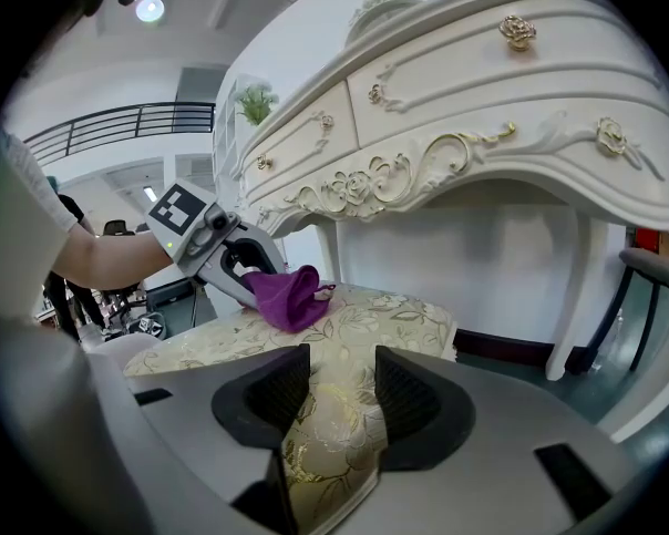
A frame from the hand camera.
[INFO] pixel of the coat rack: not in frame
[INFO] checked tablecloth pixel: can't see any checked tablecloth
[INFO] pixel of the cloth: (286, 296)
